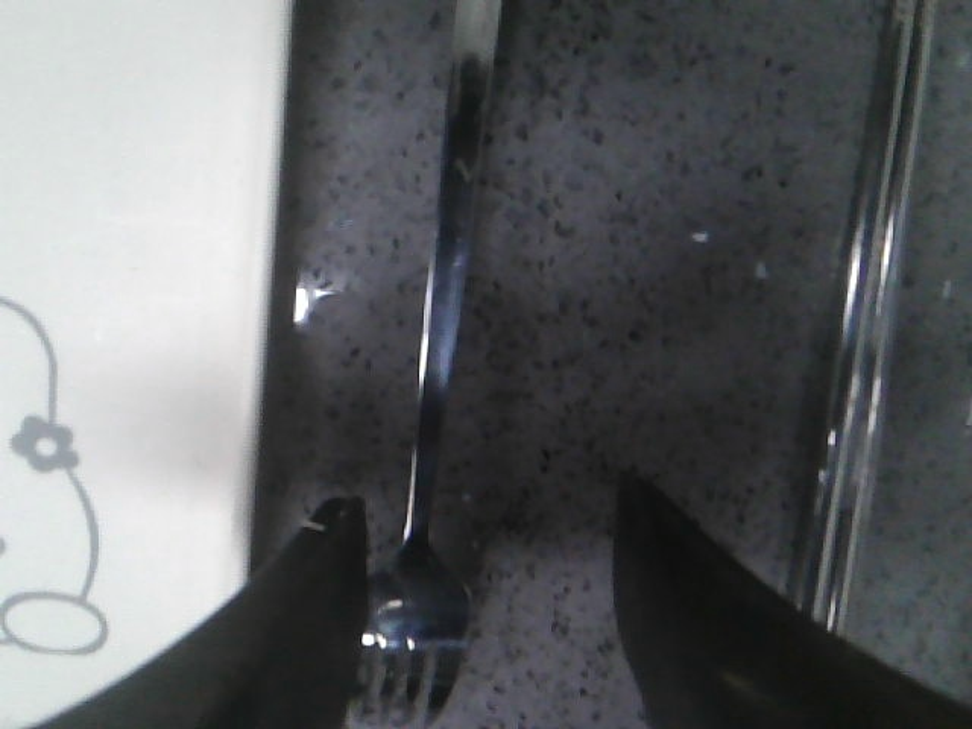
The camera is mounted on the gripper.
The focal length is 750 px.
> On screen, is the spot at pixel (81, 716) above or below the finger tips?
The spot at pixel (81, 716) appears below the finger tips in the image.
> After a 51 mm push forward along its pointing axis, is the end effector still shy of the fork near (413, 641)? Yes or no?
no
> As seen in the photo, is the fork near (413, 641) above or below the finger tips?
The fork near (413, 641) appears below the finger tips in the photo.
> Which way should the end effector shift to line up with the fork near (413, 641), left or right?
Left, I think.
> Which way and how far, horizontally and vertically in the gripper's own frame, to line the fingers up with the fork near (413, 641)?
Go 17 mm left and 37 mm down.
